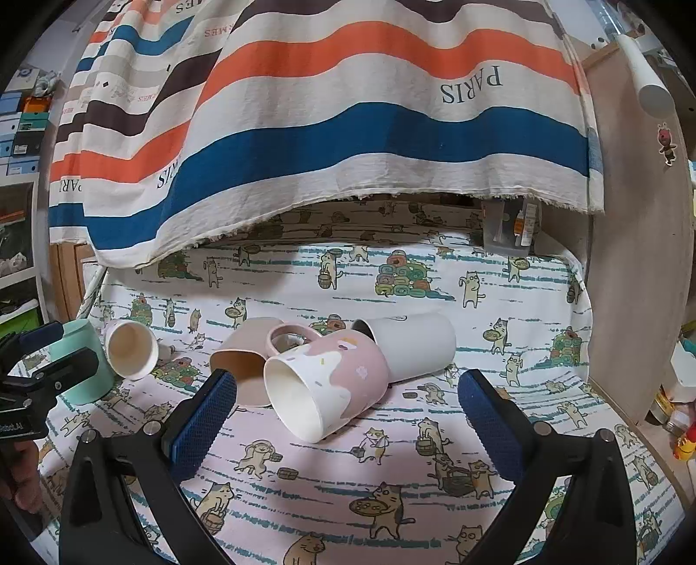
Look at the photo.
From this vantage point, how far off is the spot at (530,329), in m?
0.328 metres
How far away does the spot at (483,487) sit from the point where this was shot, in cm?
14.9 centimetres
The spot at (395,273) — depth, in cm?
35.4 centimetres
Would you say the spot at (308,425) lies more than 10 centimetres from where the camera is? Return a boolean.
True
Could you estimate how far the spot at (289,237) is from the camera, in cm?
43.9 centimetres
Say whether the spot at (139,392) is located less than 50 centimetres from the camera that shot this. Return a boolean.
True
